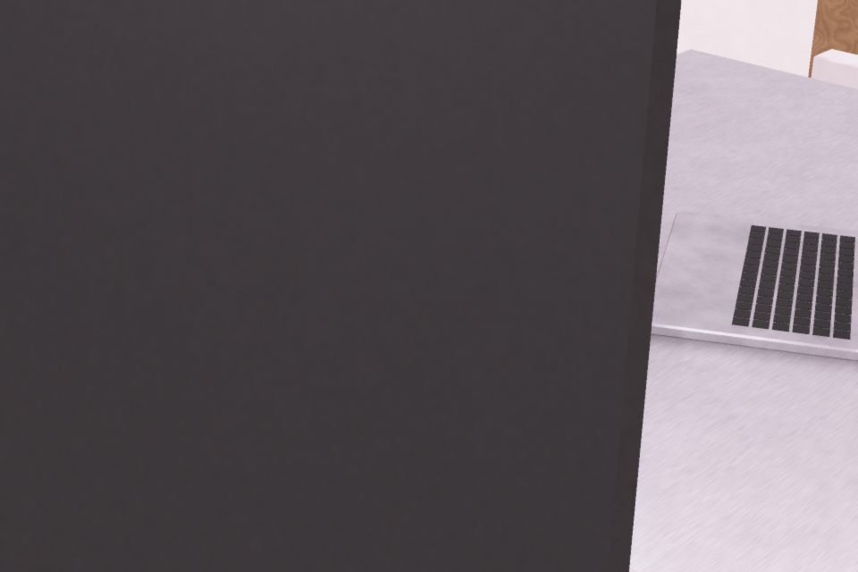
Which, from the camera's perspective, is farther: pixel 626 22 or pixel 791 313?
pixel 791 313

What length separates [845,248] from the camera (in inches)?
72.55

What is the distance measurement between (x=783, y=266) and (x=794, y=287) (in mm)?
50

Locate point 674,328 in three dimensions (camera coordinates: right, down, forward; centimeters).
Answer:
(23.3, 4.0, 165.3)

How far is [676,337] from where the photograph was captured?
5.436ft

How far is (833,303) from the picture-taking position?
171.3 cm

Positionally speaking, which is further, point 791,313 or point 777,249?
point 777,249

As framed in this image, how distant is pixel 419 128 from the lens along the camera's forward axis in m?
0.843

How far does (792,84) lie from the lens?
7.928 feet

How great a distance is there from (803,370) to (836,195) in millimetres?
477

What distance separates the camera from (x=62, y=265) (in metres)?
1.070

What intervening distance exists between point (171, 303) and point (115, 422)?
0.372 feet

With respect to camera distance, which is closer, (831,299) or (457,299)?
(457,299)

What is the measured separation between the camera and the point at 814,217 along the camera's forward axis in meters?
1.956

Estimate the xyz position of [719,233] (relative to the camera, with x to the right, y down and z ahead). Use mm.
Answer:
(312, -56, 1871)

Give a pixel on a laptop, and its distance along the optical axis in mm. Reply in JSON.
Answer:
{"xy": [759, 285], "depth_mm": 1745}

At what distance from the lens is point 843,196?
2021 mm

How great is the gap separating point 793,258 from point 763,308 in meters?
0.139
